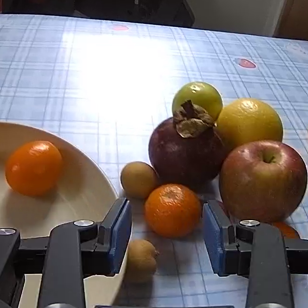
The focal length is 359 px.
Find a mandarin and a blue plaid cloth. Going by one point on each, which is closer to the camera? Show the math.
Mandarin: pixel (172, 210), depth ≈ 22.9 cm
Blue plaid cloth: pixel (29, 77), depth ≈ 35.9 cm
Comparison: 22.9 < 35.9
Answer: mandarin
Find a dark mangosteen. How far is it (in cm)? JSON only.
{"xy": [185, 151], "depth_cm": 25.2}
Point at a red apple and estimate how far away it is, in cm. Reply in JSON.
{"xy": [263, 181], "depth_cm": 22.9}
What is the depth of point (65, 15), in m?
1.16
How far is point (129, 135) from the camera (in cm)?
31.8
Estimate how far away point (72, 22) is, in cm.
47.7
